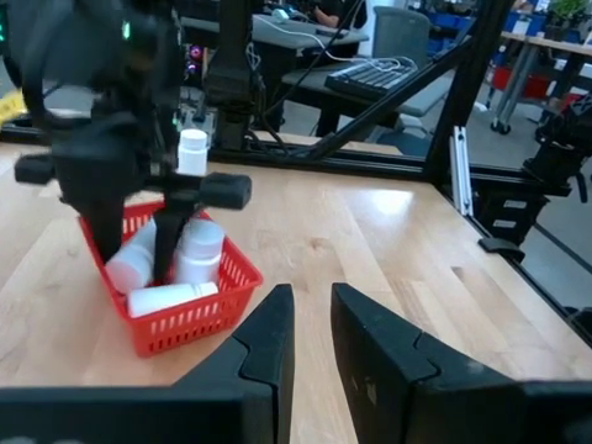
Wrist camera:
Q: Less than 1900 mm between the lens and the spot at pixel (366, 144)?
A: yep
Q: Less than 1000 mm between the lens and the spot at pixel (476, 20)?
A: yep
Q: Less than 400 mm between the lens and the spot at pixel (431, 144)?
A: nope
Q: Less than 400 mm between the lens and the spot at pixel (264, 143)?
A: nope
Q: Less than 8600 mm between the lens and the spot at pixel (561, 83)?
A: yep
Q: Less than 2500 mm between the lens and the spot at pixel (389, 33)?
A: yep
